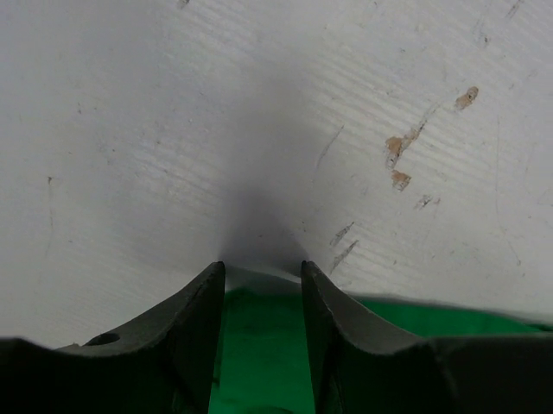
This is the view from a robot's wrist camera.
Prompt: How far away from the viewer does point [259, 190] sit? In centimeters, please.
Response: From where the picture was taken, point [259, 190] is about 13.8 centimeters away.

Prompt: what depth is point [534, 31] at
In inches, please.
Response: Seen from the camera, point [534, 31] lies at a depth of 4.5 inches.

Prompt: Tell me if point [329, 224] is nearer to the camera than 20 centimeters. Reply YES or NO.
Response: YES

